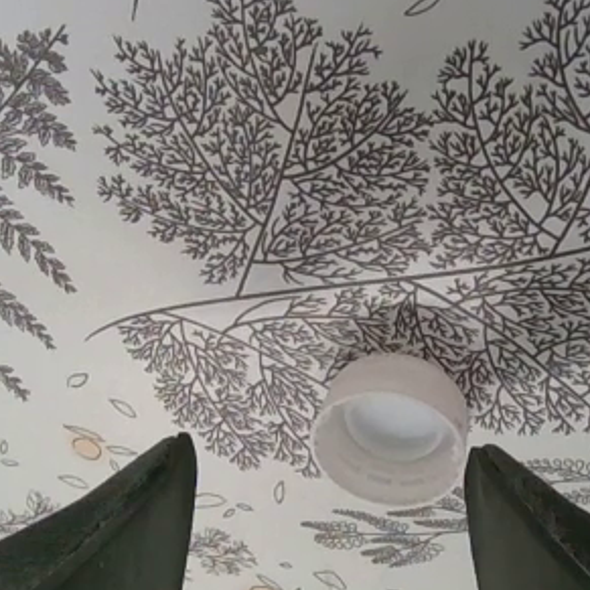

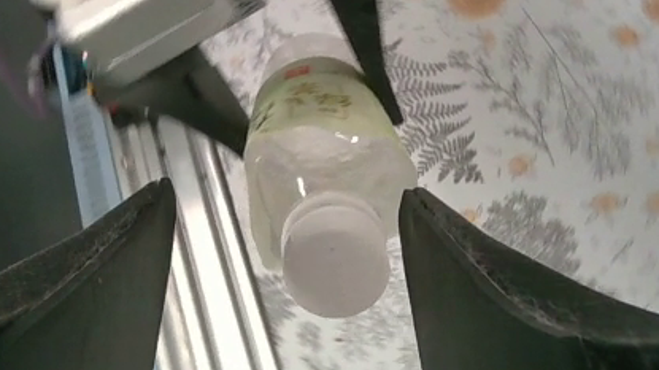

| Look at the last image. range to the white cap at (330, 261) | 17.0 centimeters |
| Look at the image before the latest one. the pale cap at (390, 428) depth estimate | 15.7 centimeters |
